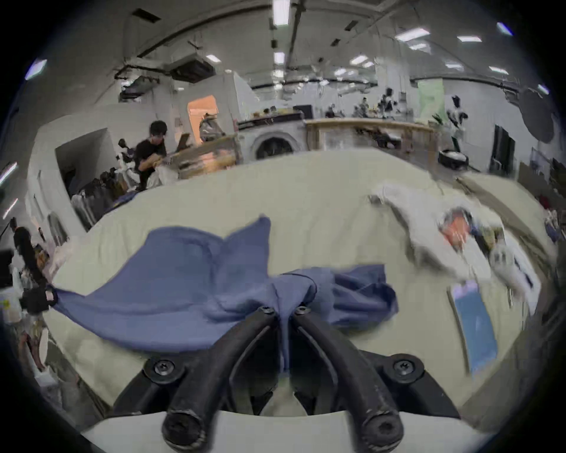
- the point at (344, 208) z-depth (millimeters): 381
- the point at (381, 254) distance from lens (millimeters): 254
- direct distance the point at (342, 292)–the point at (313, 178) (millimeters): 473
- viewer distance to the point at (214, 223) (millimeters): 421
